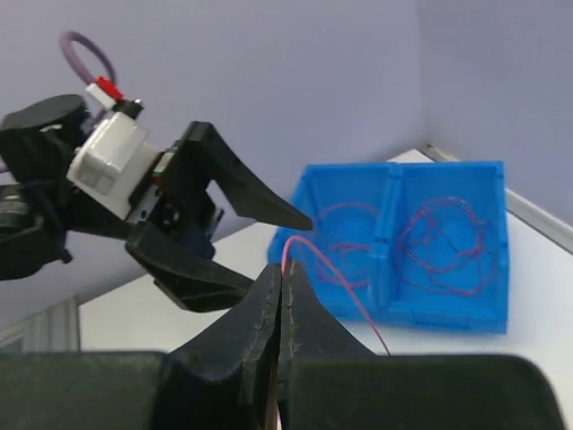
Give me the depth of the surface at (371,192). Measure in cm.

Approx. 73.2 cm

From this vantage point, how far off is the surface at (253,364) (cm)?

Approx. 6.9 cm

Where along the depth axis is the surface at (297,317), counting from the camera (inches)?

Approx. 3.7 in

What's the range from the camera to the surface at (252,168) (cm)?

Approx. 81.0 cm

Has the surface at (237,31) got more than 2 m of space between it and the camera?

No

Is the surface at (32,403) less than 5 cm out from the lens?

Yes

